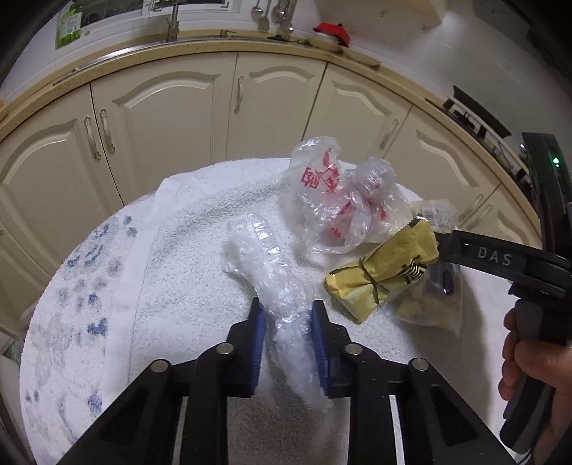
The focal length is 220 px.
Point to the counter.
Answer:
(249, 42)

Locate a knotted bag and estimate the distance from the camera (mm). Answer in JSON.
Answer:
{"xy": [342, 204], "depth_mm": 155}

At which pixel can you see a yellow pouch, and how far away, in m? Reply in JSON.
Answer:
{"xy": [382, 275], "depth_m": 0.137}

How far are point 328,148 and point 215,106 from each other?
62.1 cm

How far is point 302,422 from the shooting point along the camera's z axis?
0.104 m

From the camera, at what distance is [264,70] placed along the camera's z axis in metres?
0.581

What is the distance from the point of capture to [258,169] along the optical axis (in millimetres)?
204

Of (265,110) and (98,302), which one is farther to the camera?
(265,110)

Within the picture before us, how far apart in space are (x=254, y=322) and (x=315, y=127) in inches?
40.32

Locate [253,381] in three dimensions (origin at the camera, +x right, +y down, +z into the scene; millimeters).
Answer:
(-12, 46, 72)

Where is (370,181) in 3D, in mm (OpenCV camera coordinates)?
(58, -49, 150)

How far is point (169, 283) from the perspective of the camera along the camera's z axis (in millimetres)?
133

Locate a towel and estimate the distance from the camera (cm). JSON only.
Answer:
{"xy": [186, 285], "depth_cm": 13.5}

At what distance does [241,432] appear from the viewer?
93mm

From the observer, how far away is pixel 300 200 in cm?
18.4

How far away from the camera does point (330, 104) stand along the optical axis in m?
0.805

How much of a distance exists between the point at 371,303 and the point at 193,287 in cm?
11.6

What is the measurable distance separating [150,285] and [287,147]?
1.003 meters

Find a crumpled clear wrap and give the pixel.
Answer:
[264, 257]

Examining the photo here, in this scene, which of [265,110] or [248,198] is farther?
[265,110]

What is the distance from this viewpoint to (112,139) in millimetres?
419

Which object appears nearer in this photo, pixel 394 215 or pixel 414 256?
pixel 414 256
